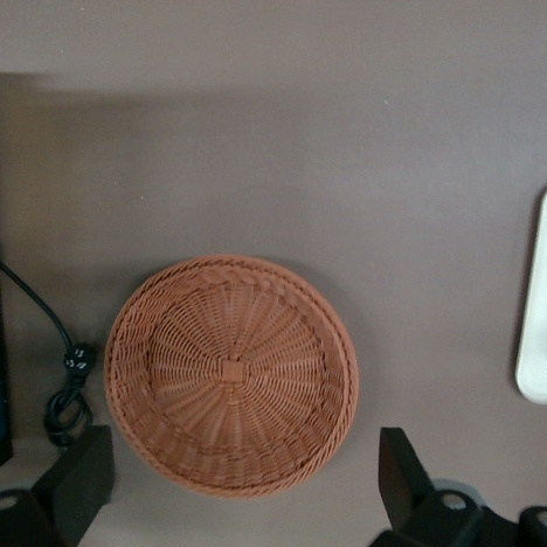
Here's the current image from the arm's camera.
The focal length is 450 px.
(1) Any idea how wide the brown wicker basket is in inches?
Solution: Somewhere near 11.3 in.
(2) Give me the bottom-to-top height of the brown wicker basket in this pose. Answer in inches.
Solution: I'd say 2.3 in.
